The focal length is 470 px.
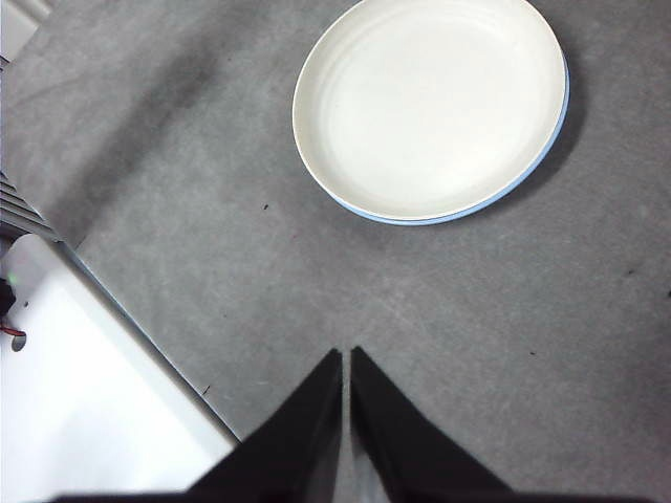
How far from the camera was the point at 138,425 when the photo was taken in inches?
15.18

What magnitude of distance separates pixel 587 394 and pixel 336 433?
23.6 centimetres

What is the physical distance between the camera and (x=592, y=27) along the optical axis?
358mm

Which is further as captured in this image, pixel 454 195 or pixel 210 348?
pixel 210 348

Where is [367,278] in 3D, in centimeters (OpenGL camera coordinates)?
(1.8, -2.1, -35.8)

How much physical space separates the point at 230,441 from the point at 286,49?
1.173ft

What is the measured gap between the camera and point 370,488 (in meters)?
0.09

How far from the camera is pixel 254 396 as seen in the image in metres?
0.36

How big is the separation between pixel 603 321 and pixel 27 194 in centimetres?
57.9

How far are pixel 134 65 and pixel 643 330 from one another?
1.813ft

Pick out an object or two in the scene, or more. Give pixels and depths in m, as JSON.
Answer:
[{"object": "blue plate", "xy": [446, 115], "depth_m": 0.370}, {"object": "white plate", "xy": [430, 103], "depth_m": 0.379}]

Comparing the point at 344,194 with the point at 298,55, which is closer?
the point at 344,194

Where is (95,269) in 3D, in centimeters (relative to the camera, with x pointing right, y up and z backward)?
(-24.0, -1.9, -46.0)

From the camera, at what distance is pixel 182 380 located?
0.39 m

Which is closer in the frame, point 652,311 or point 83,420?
point 652,311

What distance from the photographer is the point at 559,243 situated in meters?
0.32

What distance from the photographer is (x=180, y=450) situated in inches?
14.39

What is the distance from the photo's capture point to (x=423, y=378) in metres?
0.32
